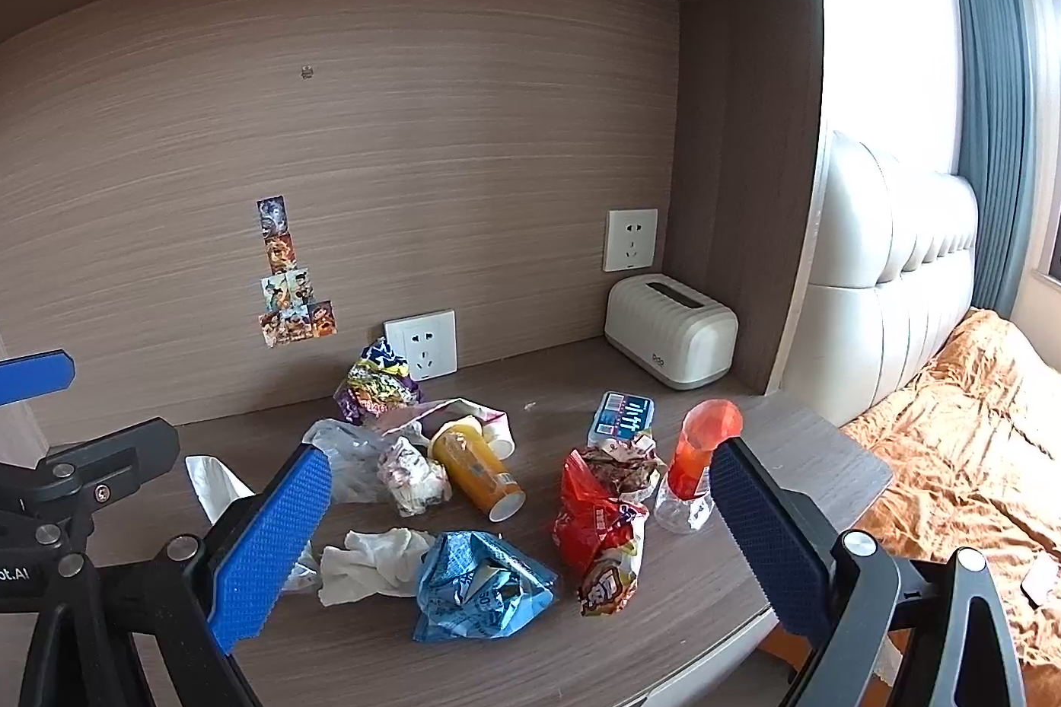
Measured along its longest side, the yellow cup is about 3.8 inches.
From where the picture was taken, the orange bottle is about 13.3 inches away.
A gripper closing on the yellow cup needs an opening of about 1.6 inches.
